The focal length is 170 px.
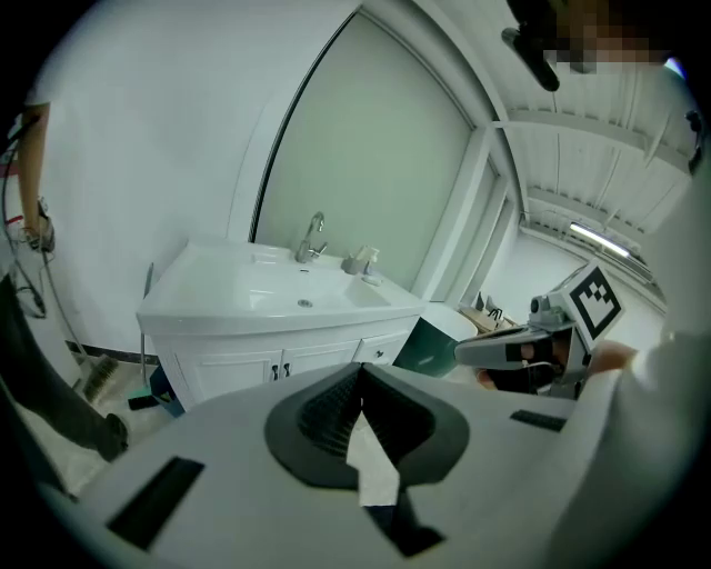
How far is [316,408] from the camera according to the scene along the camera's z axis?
0.06 m

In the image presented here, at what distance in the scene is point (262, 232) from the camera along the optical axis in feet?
2.65

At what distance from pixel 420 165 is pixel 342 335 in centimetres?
140.5

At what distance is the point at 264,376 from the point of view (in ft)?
1.50

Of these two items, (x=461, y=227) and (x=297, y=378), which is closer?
(x=297, y=378)

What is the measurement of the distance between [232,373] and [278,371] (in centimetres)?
14.1

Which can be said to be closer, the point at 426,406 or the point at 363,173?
the point at 426,406

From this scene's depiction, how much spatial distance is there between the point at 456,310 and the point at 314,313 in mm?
2420

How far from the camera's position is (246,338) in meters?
0.36

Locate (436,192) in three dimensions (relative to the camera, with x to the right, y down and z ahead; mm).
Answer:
(726, -860, 1382)

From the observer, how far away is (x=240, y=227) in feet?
2.07

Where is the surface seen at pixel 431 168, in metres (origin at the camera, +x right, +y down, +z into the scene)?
(0.634, -1.011, 1.224)

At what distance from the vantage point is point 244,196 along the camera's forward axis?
586mm

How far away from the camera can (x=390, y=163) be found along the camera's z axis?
101.9cm

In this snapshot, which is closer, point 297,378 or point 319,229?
point 297,378

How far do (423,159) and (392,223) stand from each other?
24.65 inches

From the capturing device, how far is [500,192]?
74.32 inches

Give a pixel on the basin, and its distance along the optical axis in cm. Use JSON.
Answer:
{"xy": [296, 290], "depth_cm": 76.2}
